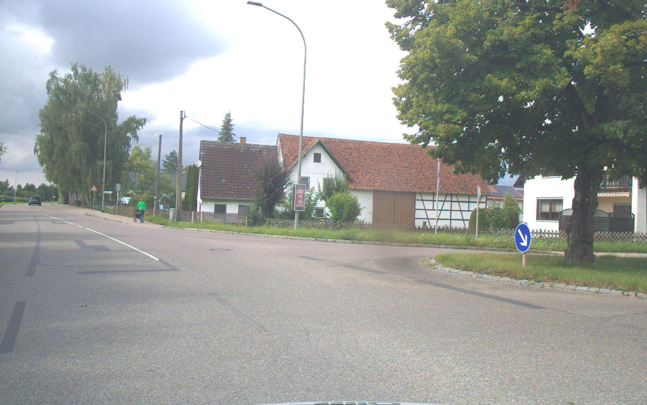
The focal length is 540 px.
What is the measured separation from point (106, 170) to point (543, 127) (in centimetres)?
6640

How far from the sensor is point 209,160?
49.7 m

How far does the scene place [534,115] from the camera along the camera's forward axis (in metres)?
15.9

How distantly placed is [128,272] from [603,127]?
35.2 feet

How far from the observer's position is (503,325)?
698cm

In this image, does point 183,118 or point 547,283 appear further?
point 183,118

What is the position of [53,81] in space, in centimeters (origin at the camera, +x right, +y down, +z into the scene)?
(-3624, -1479, 7157)

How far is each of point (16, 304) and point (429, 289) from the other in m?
6.72

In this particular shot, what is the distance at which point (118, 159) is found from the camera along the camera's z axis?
77.0 m

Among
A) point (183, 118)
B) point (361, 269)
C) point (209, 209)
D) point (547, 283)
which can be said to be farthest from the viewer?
point (209, 209)

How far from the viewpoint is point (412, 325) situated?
6838 mm

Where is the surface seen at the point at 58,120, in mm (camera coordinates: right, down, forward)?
(-36785, -10221, 73916)

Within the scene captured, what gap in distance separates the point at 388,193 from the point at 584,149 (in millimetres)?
39155

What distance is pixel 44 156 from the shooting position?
72.3 metres

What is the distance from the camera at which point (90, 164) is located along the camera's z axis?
7135cm

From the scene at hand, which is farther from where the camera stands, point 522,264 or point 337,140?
point 337,140

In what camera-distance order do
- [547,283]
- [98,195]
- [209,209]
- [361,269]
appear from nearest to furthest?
[547,283] < [361,269] < [209,209] < [98,195]

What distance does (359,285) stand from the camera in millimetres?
10228

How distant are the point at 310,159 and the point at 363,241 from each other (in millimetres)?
27157

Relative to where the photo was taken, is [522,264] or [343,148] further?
[343,148]

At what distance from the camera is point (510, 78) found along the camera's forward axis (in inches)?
451

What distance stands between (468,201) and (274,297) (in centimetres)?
4767

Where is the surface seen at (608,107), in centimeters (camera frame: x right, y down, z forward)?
(668, -208, 1299)
